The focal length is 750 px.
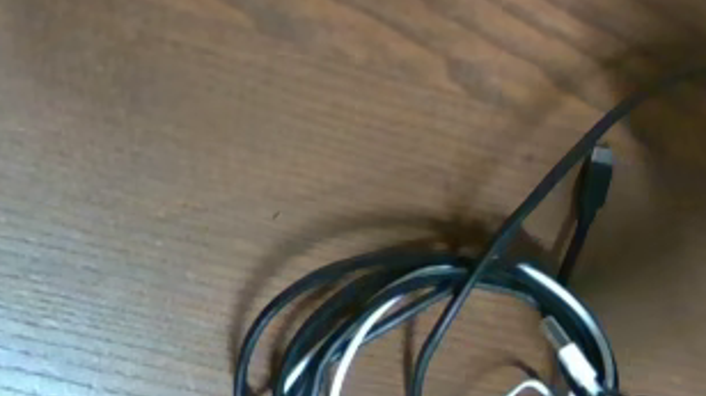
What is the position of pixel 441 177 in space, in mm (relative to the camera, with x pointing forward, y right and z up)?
(307, 33, 8)

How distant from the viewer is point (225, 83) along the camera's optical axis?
264mm

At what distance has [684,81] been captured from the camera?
0.349 metres

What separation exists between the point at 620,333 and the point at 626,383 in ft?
0.082

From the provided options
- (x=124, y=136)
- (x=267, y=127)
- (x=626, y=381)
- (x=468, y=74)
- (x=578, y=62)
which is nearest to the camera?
(x=124, y=136)

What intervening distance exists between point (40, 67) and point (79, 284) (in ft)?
0.255

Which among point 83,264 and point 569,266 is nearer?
point 83,264

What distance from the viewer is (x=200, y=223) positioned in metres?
0.269

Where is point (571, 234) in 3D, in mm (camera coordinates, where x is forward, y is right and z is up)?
(338, 90, -15)

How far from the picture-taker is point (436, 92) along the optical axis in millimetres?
300

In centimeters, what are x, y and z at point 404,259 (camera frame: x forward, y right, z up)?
(29.4, 1.8, -2.3)

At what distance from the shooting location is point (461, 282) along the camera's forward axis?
0.297m

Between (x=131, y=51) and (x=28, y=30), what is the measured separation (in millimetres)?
35

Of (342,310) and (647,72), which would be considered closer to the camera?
(342,310)

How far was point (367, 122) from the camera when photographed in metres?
0.290

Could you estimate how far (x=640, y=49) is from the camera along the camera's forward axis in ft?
1.104

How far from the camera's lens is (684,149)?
0.355 meters

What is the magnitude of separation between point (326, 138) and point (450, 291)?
0.254ft

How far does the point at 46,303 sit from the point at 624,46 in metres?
0.254

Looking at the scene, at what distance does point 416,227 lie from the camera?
30.6cm

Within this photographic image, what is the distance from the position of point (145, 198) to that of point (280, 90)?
0.208 feet

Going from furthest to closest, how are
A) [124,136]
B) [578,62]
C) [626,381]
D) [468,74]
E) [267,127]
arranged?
[626,381]
[578,62]
[468,74]
[267,127]
[124,136]

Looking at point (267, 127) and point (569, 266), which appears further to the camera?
point (569, 266)
